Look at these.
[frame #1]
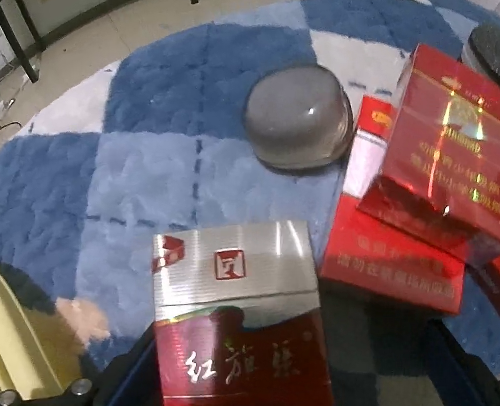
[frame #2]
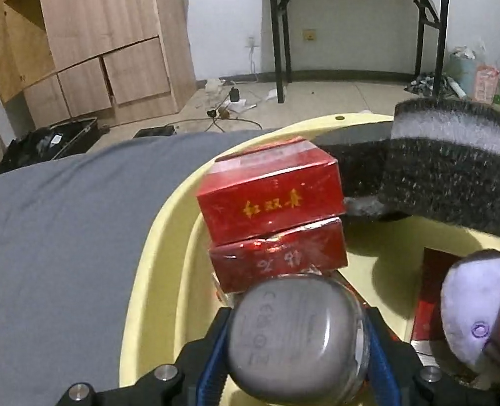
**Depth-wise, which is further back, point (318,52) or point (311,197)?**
point (318,52)

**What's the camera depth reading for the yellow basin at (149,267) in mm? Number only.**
159

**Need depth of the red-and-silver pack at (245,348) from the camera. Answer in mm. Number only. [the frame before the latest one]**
81

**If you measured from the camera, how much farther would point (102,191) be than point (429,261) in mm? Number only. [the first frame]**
53

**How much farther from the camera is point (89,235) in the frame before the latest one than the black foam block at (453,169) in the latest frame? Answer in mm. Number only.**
47

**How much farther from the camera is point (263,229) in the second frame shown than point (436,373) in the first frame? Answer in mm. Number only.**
43

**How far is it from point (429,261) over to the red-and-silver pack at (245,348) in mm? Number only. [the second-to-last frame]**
74

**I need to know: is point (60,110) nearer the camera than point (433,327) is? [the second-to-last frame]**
no

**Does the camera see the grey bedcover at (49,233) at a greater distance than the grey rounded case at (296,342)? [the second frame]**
yes

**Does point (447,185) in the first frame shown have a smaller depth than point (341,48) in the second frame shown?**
yes

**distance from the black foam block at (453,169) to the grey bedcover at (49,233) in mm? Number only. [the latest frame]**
306

